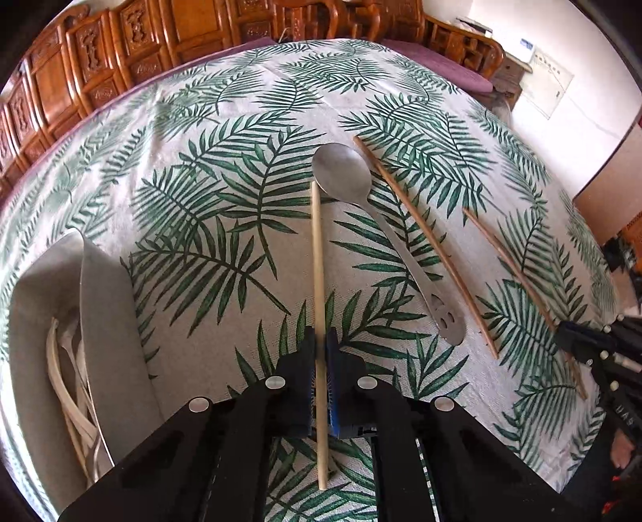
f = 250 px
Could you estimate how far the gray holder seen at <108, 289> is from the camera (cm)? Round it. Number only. 10
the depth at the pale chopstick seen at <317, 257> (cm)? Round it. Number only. 15
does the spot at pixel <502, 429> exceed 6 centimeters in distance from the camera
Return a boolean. true
